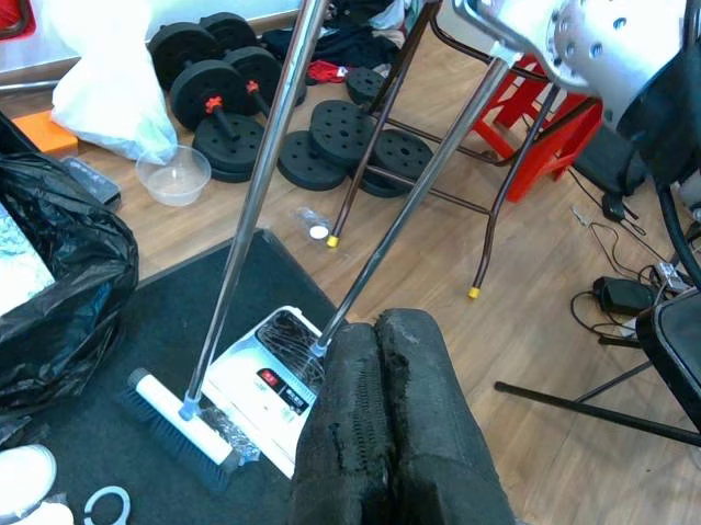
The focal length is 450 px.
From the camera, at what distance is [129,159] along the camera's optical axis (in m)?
1.045

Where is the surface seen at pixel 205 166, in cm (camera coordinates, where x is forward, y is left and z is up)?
(106.0, 34.4, 23.1)

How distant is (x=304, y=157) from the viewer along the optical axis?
1.196 metres

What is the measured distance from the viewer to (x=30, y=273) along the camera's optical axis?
0.687m

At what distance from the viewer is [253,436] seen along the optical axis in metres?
0.790

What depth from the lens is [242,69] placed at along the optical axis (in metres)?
1.136

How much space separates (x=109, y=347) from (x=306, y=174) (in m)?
0.627

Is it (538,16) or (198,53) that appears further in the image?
(198,53)

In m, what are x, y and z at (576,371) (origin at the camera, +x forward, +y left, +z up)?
(1.139, -0.585, -0.281)

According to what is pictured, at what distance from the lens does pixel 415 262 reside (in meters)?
1.167

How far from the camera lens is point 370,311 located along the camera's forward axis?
3.407 feet

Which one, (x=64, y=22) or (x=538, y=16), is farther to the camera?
(x=64, y=22)

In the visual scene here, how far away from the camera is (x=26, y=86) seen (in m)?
1.015

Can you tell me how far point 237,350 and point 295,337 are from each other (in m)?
0.116

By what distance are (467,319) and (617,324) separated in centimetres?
50.5

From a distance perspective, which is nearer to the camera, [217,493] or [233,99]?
[217,493]

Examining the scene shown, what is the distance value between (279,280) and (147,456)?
424 millimetres

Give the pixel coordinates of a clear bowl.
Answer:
[174,173]
